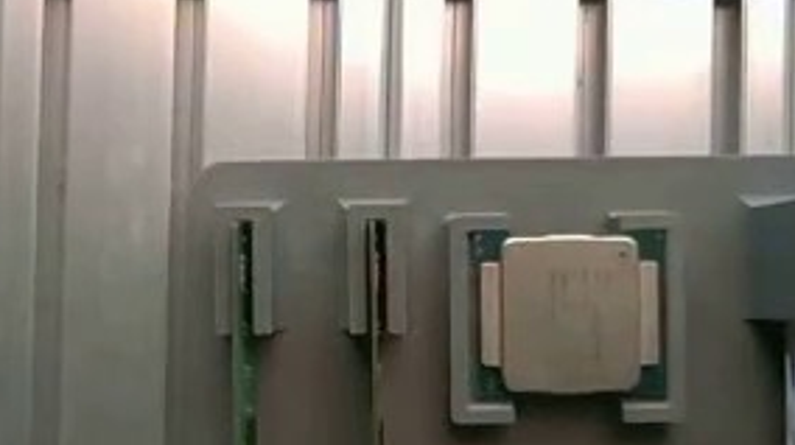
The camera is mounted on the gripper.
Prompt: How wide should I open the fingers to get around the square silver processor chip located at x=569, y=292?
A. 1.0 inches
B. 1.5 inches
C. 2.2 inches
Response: B

